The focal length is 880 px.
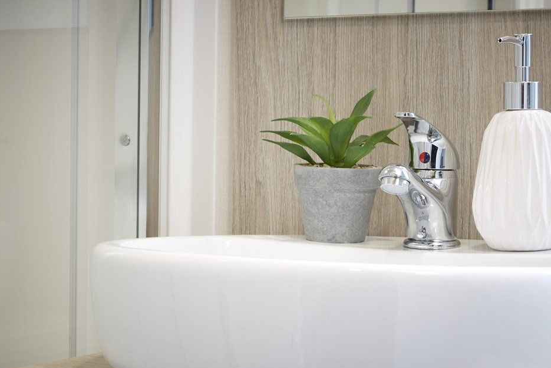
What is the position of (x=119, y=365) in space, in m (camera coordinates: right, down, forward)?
(-0.13, 0.15, 0.73)

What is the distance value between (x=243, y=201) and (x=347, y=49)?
0.24 metres

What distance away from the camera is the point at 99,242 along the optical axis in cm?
115

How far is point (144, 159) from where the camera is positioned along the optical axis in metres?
1.19

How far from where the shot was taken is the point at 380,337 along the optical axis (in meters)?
0.61

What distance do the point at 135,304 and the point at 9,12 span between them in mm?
476

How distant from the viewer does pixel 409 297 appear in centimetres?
61

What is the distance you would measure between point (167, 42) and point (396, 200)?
373 millimetres

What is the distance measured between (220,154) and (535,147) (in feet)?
1.44

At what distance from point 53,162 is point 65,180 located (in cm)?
3

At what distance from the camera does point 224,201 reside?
1171 millimetres

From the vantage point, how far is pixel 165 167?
1.17 m

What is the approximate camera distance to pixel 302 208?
1033 millimetres

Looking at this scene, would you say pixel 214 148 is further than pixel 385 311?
Yes

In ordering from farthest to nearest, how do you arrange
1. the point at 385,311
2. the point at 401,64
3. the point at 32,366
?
the point at 401,64
the point at 32,366
the point at 385,311

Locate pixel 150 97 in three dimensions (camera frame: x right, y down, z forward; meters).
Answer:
(-0.17, -0.12, 1.20)

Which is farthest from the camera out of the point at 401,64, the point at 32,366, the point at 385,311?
the point at 401,64

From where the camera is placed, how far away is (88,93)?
1.12m

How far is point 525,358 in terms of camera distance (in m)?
0.62

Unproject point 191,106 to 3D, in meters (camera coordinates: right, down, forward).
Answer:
(-0.11, -0.10, 1.17)

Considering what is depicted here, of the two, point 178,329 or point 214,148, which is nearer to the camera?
point 178,329

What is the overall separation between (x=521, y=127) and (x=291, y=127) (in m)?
0.34

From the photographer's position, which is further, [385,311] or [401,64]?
[401,64]
